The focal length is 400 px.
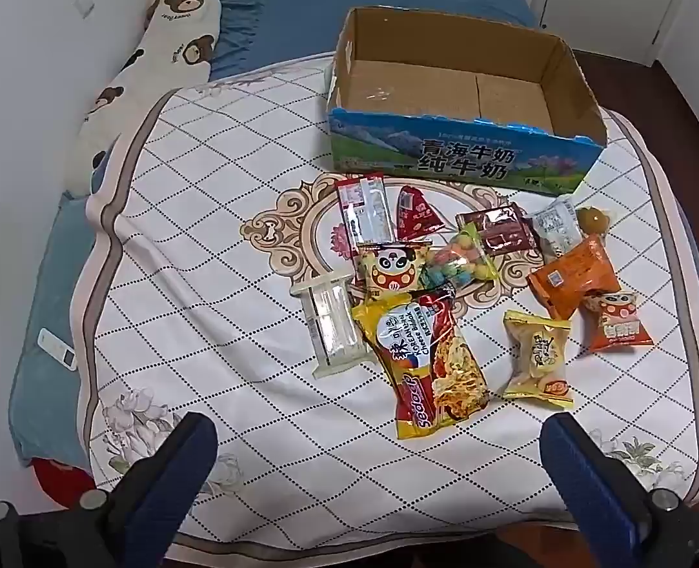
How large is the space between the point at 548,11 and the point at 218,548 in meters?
2.37

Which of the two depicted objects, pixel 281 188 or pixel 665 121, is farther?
pixel 665 121

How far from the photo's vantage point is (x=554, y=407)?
327 millimetres

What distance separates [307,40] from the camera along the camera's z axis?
115.1cm

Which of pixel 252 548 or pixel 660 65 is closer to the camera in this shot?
pixel 252 548

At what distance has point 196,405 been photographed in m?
0.36

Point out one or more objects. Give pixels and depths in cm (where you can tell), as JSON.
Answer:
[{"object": "red triangular packet", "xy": [419, 212]}, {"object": "panda packet", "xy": [390, 267]}, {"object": "clear plastic pack", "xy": [332, 328]}, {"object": "yellow jelly cup", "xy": [593, 219], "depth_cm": 39.2}, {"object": "yellow pastry packet", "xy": [538, 365]}, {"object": "brown packet", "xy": [499, 228]}]

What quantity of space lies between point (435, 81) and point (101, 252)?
0.48 metres

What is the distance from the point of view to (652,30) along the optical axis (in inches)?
55.10

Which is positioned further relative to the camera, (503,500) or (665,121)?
(665,121)

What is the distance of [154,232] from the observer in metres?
0.42

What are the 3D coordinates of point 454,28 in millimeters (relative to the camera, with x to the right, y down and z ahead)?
(131, -344, 434)

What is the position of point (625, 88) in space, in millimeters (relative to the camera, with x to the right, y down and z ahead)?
(1451, -1094, 1555)

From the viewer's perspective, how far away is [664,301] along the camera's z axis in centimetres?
34.8

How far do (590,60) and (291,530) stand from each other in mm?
2442

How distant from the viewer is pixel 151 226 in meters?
0.42

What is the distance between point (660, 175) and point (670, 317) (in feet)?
0.69

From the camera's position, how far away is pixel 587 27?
1533 millimetres
